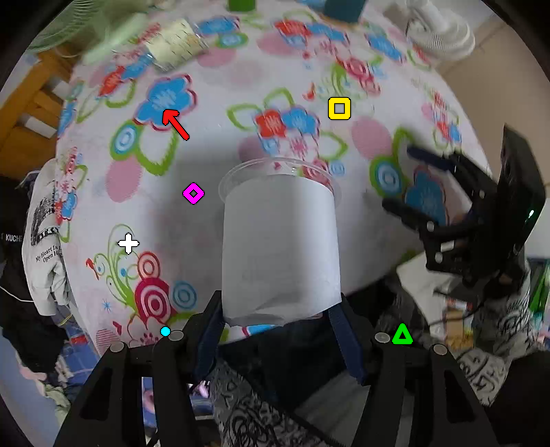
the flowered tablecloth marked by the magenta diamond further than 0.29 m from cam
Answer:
No.
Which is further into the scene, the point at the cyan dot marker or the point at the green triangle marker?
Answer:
point at the green triangle marker
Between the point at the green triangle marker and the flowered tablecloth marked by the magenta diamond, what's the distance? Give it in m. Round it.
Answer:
0.37
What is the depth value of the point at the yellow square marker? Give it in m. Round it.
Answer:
0.20
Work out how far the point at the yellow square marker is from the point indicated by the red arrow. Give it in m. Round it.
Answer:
0.20
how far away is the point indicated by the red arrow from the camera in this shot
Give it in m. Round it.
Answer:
0.19
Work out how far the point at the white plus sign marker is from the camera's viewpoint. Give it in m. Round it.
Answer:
0.19
